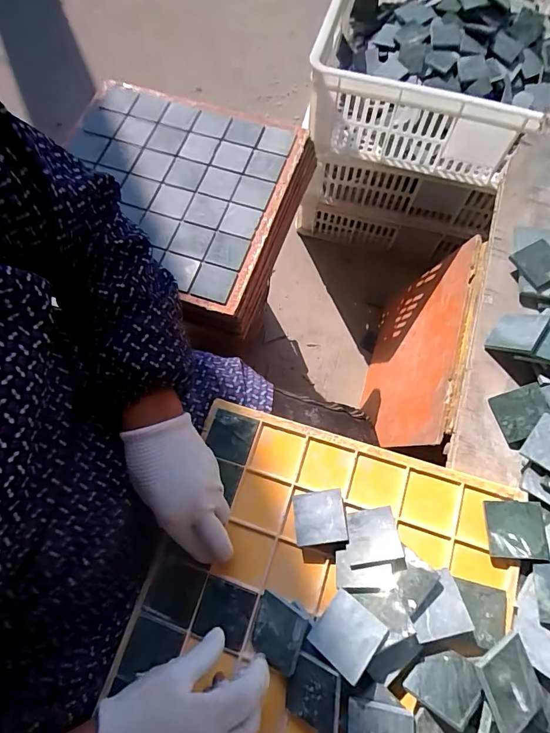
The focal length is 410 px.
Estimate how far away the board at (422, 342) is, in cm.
81.7
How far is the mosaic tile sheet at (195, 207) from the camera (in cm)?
58.8
